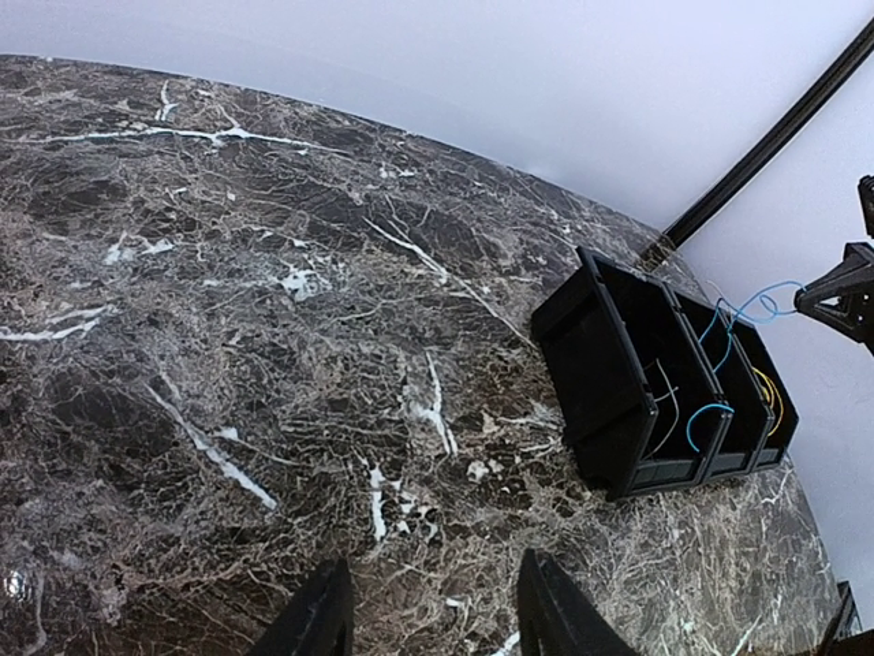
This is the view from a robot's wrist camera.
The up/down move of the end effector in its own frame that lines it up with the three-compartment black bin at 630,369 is 2 inches down.
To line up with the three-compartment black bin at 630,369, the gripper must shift right.
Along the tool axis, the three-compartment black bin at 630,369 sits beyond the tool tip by 7 inches.
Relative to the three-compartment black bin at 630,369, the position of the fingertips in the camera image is lower.
